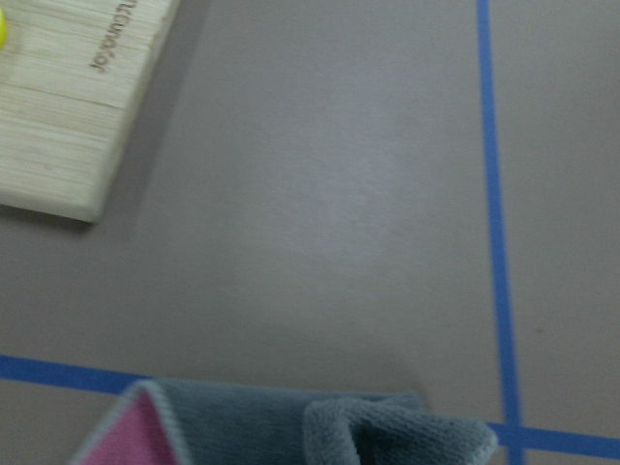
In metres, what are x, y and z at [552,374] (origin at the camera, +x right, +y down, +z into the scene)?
(0.132, 0.078, 0.244)

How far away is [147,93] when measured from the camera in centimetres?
27.6

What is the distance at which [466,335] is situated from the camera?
246 millimetres

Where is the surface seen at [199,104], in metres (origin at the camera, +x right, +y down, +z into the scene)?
(-0.070, -0.079, 0.280)

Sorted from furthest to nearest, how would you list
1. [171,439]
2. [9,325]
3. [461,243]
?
[461,243] > [9,325] > [171,439]

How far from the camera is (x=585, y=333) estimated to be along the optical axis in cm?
25.7

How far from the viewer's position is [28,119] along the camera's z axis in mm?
241

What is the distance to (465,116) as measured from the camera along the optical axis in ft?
1.01

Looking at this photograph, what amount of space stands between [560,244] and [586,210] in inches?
1.41

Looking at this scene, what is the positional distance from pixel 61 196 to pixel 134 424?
0.391 feet

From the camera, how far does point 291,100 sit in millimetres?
292

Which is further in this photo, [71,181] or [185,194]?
[185,194]

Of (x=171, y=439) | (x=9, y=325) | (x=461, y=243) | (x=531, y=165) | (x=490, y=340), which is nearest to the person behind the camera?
(x=171, y=439)

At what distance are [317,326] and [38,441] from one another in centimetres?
13.6

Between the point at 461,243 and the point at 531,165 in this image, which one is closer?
the point at 461,243

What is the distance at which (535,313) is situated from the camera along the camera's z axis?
257 millimetres

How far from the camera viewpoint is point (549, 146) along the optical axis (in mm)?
310

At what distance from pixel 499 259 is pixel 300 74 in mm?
175

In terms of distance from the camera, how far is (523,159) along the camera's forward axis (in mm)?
302

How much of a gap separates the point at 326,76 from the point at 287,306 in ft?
0.53

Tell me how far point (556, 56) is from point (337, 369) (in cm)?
29.8

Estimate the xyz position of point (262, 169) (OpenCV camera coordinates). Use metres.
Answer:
(-0.029, -0.037, 0.268)

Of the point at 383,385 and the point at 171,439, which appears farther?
the point at 383,385
